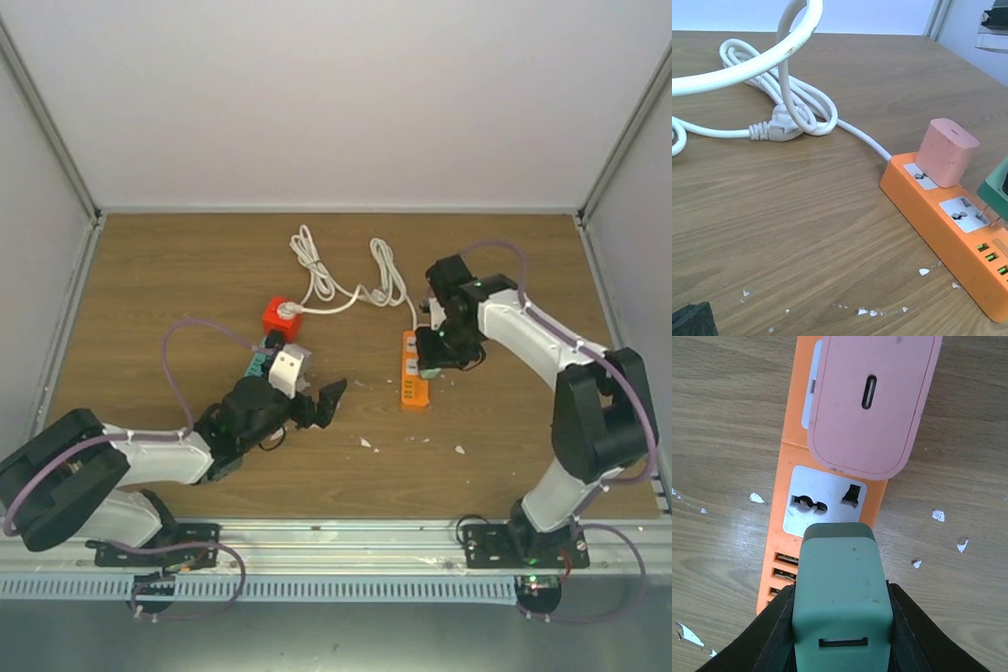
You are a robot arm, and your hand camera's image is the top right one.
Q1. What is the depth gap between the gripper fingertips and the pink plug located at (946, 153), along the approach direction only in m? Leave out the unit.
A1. 0.191

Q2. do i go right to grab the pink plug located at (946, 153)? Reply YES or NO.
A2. YES

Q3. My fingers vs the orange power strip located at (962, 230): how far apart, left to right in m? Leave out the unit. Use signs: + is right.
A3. 0.072

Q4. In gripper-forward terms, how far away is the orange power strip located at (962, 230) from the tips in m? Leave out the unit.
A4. 0.151

